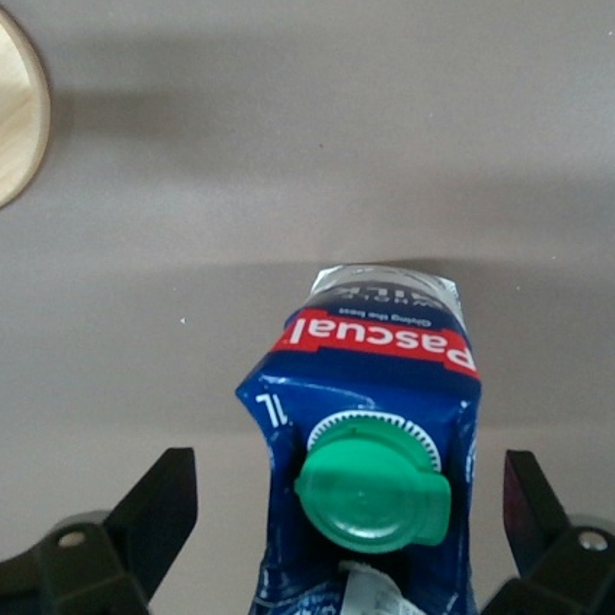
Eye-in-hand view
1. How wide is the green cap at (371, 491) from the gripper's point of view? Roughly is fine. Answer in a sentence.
A grasp on the green cap at (371, 491) requires a jaw opening of about 3 cm.
